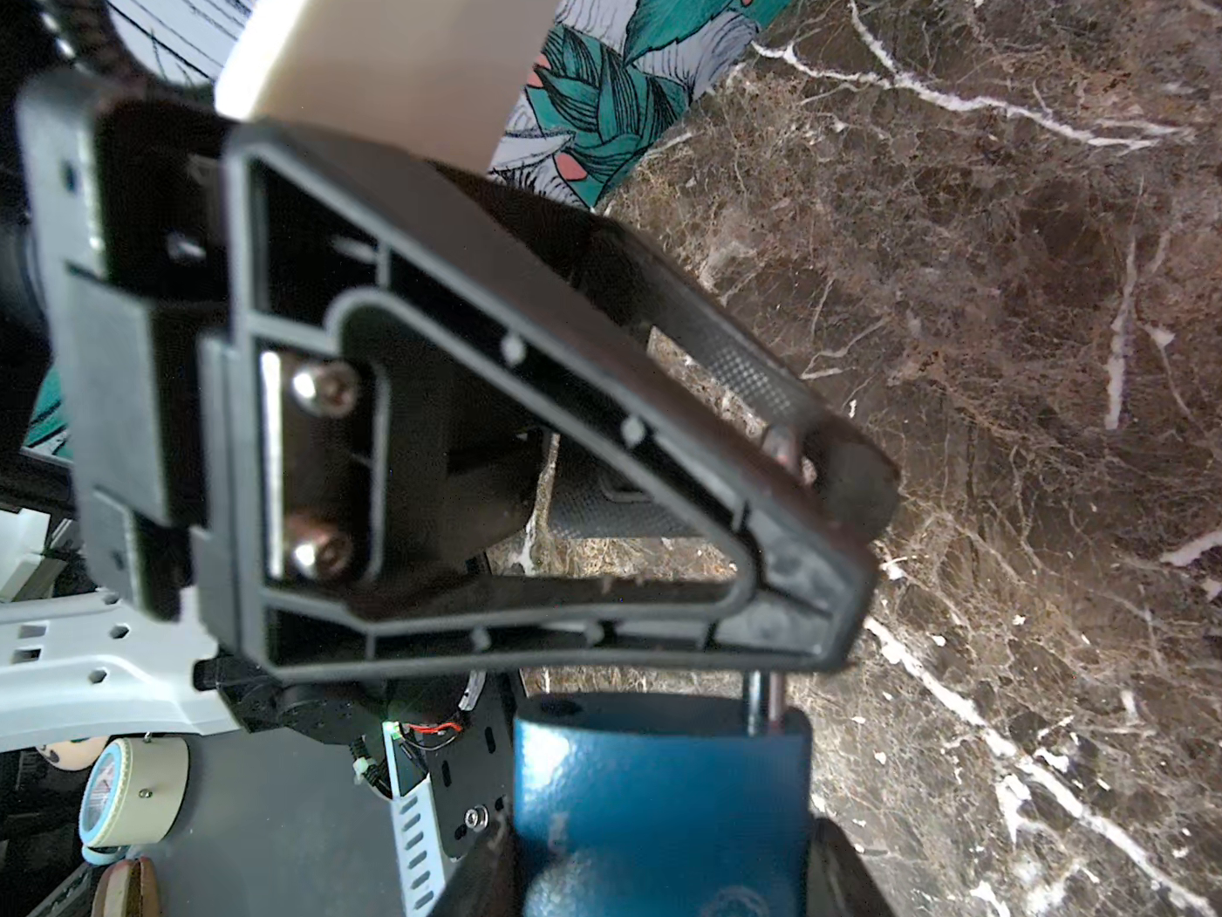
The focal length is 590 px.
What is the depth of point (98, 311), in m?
0.07
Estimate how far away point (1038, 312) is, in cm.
27.3
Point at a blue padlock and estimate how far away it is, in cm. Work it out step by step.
Location: (662, 804)
Edge pixels: (519, 851), (807, 851)
Span in pixels = 807 - 519 = 288 px
Real span: about 4.1 cm
Distance from the camera = focal length * real span / span in pixels = 590 * 4.1 / 288 = 8.4 cm
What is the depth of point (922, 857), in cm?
23.7
